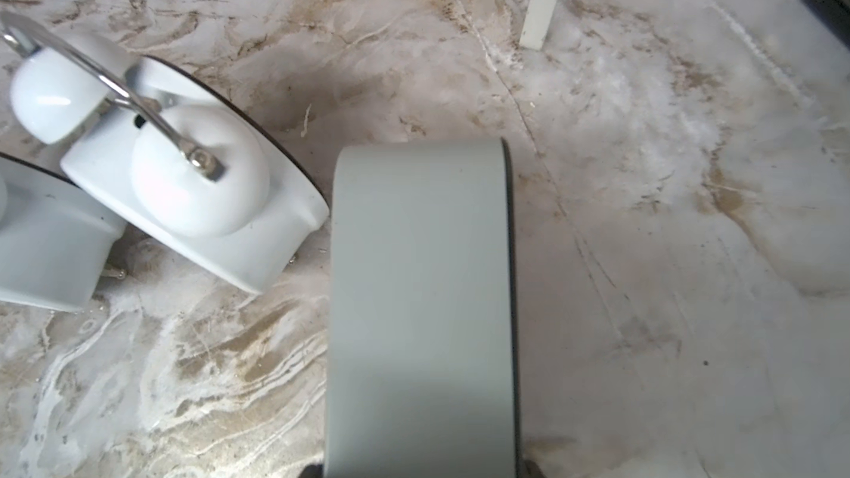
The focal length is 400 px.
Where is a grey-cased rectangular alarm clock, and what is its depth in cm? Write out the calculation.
Location: (418, 303)
Opposite edges: (327, 381), (515, 377)
Apparent size = sqrt((515 - 327)**2 + (381 - 377)**2) = 188 px
Real size ~ 4.0 cm
Depth = focal length * real size / apparent size = 400 * 4.0 / 188 = 8.5 cm
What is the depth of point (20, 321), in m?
0.21
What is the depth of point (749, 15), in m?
0.21
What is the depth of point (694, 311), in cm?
18.7
